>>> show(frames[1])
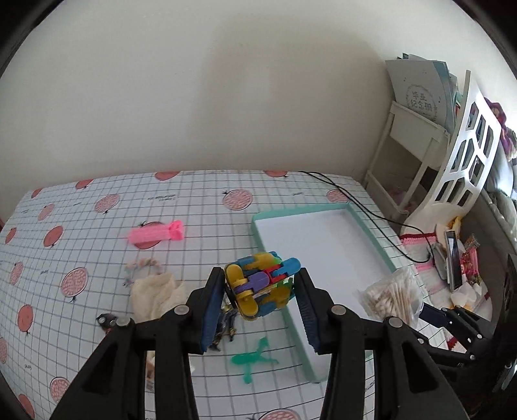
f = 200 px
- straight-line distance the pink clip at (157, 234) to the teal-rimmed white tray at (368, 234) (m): 0.408
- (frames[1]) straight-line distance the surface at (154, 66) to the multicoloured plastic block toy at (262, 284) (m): 0.534
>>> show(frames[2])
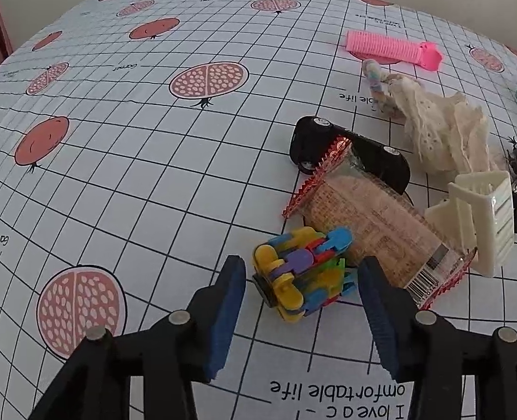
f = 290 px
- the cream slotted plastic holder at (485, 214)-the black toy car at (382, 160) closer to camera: cream slotted plastic holder
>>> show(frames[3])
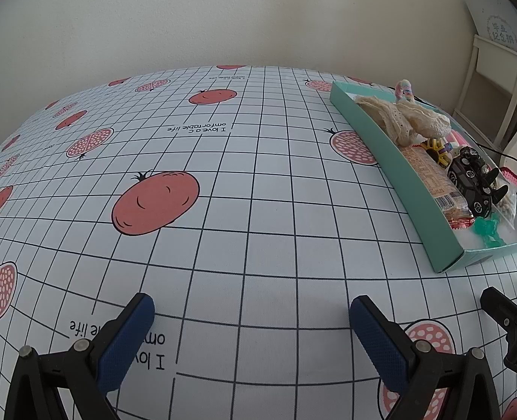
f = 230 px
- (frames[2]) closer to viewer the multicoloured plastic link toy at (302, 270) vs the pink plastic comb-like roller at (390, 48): multicoloured plastic link toy
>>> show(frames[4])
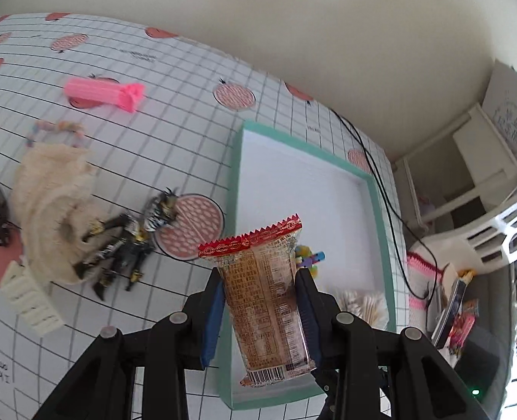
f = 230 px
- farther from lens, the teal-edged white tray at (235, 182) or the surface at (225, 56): surface at (225, 56)
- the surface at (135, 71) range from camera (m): 0.251
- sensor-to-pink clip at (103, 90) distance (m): 0.195
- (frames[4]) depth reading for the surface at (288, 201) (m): 0.275
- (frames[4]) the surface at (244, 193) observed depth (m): 0.250
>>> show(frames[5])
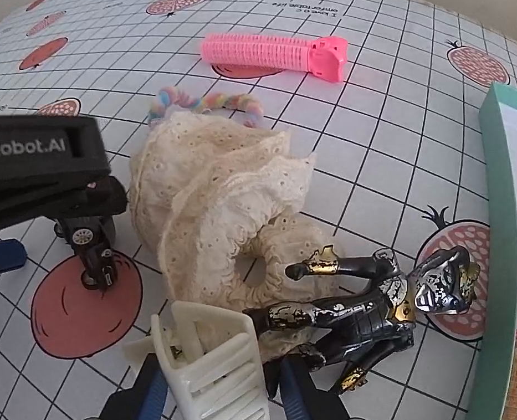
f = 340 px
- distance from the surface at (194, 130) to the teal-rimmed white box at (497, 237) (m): 0.161
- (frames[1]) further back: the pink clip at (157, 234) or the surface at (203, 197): surface at (203, 197)
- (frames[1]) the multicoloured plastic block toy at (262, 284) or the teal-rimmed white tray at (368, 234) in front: multicoloured plastic block toy
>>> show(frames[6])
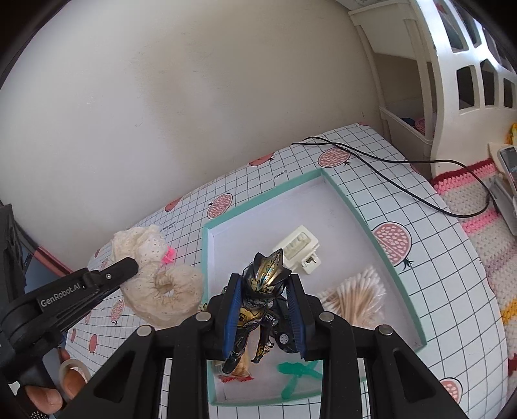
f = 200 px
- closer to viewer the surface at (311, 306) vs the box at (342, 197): surface at (311, 306)
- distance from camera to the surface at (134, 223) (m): 0.688
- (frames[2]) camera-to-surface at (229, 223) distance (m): 0.165
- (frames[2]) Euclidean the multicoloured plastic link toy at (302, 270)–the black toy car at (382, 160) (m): 0.078
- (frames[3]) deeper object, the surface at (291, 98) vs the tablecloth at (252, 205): surface at (291, 98)
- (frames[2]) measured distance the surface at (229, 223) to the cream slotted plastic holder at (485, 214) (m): 0.135
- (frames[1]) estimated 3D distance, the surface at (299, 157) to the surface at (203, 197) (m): 0.319
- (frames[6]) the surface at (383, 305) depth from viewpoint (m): 0.170
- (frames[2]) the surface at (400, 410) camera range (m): 0.104
